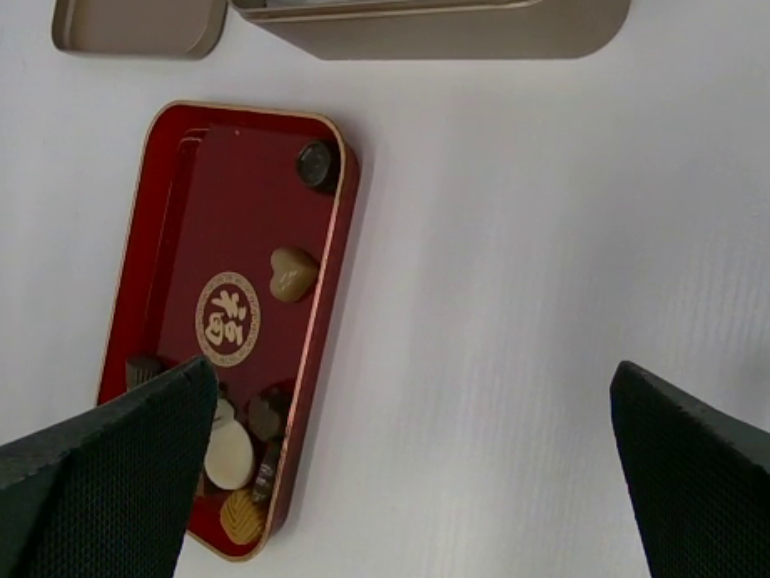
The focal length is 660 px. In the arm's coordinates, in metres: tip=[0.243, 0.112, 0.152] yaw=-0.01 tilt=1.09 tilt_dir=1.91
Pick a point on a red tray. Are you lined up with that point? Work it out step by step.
Red tray: pixel (222, 199)
Going straight down, the gripper lands at: (602, 373)
Offset right in the image ≈ -0.225 m
Offset up in the image ≈ 0.101 m
Image right, in the arm's axes = (cos(yaw), sin(yaw)) = (cos(-0.01), sin(-0.01)) = (1.000, -0.010)
Image up, in the arm's axes = (-sin(yaw), cos(yaw)) = (0.010, 1.000)
Move = offset right × image right + offset up × image up = -0.225 × (1.000, -0.010) + 0.101 × (0.010, 1.000) = (-0.224, 0.103) m
New position = tip + move = (0.243, 0.112) + (-0.224, 0.103) = (0.019, 0.215) m
Distance to move = √((-0.224)² + 0.103²) = 0.247 m
Lined up (within 0.02 m)? 0.247 ≥ 0.02, so no
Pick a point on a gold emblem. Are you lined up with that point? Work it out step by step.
Gold emblem: pixel (229, 311)
Going straight down, the gripper lands at: (602, 373)
Offset right in the image ≈ -0.217 m
Offset up in the image ≈ 0.034 m
Image right, in the arm's axes = (cos(yaw), sin(yaw)) = (cos(-0.01), sin(-0.01)) = (1.000, -0.010)
Image up, in the arm's axes = (-sin(yaw), cos(yaw)) = (0.010, 1.000)
Move = offset right × image right + offset up × image up = -0.217 × (1.000, -0.010) + 0.034 × (0.010, 1.000) = (-0.217, 0.036) m
New position = tip + move = (0.243, 0.112) + (-0.217, 0.036) = (0.026, 0.148) m
Distance to move = √((-0.217)² + 0.036²) = 0.220 m
Lined up (within 0.02 m)? 0.220 ≥ 0.02, so no
